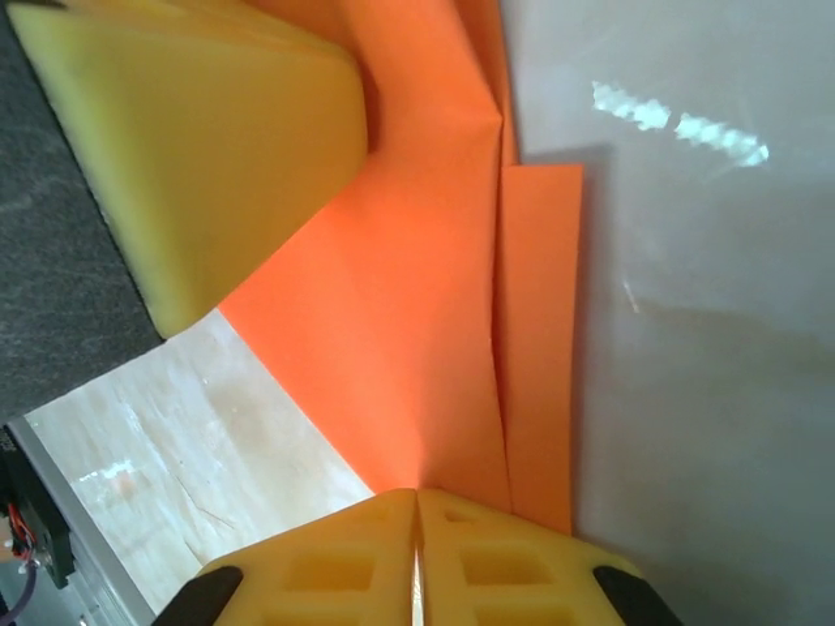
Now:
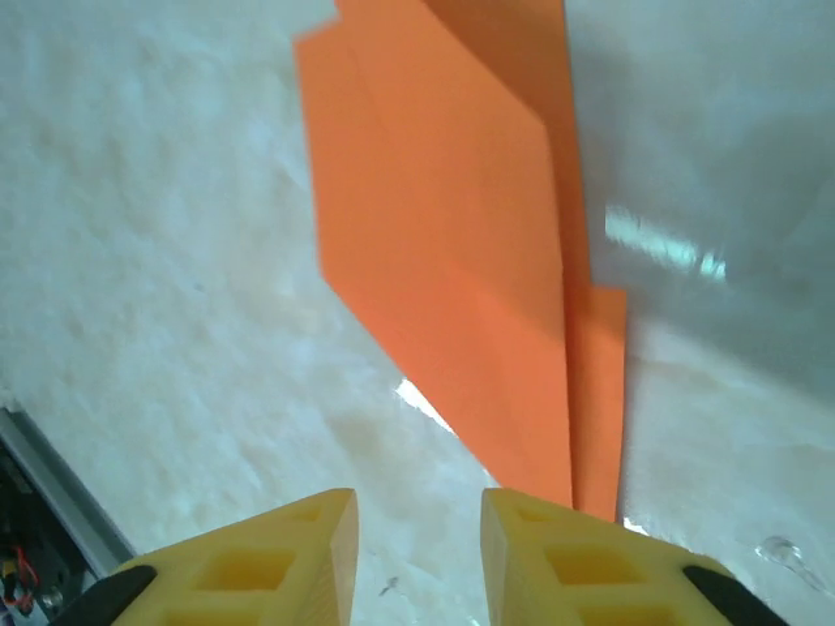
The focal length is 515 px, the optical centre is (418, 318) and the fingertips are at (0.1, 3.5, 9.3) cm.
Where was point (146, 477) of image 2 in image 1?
[80, 444]
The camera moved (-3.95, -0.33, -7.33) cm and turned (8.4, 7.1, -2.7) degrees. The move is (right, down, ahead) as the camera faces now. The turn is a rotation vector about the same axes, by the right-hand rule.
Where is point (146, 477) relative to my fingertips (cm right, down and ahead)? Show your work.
Same point in image 1: (80, 444)
Lens distortion: small
Corrected for the turn = (80, 444) rotated by (-8.4, -7.1, 2.7) degrees = (-49, 525)
Shift in x = -49 - 146 = -195 px
Pixels from centre = -49 - 418 = -467 px
Depth = (focal length × move right - pixels from centre × move ahead) / shift = (515 × (-3.95) - (-467) × (-7.33)) / (-195) = (-2034.25 - 3423.11) / (-195) = -5457.36 / (-195) = 28.0 cm
Right of the camera ≈ -15.0 cm
Down from the camera ≈ 8.7 cm
Offset = (right, down, depth) - fingertips = (-15.0, 8.7, 28.0) - (0.1, 3.5, 9.3) = (-15.1, 5.2, 18.7) cm
Would the fingertips close on that exact spot? no
